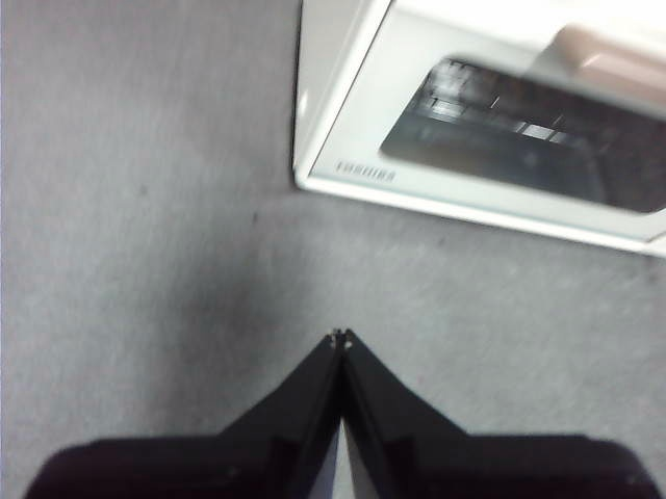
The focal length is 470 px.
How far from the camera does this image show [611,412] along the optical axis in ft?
1.163

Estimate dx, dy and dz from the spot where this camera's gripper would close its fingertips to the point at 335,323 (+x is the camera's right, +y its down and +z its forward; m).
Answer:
(-0.004, 0.019, 0.189)

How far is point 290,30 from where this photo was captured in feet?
1.333

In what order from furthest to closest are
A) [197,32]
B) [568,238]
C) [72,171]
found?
1. [568,238]
2. [197,32]
3. [72,171]

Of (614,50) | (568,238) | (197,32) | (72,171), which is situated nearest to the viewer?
(614,50)

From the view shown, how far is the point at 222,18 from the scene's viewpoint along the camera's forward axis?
38.7 cm

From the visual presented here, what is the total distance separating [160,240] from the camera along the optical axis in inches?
11.72

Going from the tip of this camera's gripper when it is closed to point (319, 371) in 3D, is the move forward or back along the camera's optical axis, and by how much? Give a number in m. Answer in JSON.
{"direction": "back", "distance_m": 0.020}

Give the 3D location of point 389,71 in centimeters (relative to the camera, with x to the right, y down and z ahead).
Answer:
(2.4, -8.8, 23.2)

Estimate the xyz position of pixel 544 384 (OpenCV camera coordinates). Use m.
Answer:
(0.148, 0.098, 0.346)

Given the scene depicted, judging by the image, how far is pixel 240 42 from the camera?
38.3 cm

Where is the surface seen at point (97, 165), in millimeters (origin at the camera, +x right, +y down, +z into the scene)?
(-156, -54, 304)

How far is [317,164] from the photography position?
301 millimetres

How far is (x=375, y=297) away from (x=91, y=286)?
17.8cm

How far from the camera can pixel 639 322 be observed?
400 millimetres

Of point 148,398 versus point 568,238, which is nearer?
point 148,398

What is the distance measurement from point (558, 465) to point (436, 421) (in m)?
0.031

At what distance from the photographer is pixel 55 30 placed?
333mm

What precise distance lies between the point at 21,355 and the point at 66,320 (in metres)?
0.027

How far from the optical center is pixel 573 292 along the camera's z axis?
0.390 meters

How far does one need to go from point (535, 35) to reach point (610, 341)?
0.274 m

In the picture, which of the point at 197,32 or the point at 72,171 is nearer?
the point at 72,171

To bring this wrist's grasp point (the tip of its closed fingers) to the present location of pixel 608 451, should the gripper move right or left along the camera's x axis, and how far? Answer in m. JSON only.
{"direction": "right", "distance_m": 0.030}

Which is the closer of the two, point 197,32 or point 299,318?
point 299,318

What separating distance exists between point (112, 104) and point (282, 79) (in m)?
0.128

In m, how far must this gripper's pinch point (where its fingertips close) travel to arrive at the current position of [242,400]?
0.173

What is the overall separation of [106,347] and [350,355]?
20.4 centimetres
